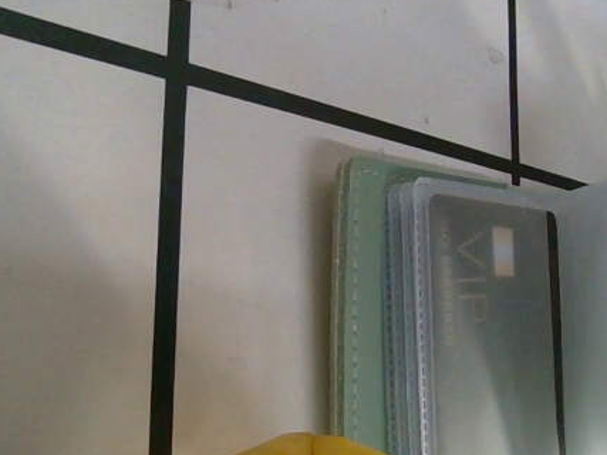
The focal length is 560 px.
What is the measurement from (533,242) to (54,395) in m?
0.108

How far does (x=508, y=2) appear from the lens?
0.162 meters

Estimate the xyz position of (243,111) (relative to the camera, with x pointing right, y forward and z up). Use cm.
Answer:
(-1.1, 10.4, 2.1)

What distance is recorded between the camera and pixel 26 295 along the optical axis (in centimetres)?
7.9

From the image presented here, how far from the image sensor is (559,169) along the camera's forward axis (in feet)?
0.557

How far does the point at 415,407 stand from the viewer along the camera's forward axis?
0.104 m

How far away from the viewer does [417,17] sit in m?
0.137

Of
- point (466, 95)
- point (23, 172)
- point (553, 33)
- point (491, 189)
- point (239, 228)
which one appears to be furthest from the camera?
point (553, 33)

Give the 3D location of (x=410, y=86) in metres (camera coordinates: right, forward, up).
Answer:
(0.025, 0.132, 0.033)

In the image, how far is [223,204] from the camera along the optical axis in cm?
9.9

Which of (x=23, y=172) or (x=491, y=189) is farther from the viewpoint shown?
(x=491, y=189)

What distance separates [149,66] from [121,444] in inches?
2.38

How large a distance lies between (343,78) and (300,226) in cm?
3.4

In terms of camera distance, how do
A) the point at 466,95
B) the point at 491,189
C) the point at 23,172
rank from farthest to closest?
the point at 466,95, the point at 491,189, the point at 23,172

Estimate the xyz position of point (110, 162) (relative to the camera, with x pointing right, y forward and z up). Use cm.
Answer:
(-3.0, 8.8, 1.0)

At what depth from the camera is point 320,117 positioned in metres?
0.115

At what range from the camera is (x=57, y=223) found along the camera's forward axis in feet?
0.270

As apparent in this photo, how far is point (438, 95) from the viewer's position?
0.138m

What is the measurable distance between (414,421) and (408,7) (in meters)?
0.094

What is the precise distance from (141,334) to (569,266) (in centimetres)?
11.2

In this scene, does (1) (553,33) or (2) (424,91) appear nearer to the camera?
(2) (424,91)

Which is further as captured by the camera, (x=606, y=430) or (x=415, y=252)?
(x=606, y=430)

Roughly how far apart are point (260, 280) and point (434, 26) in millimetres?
80
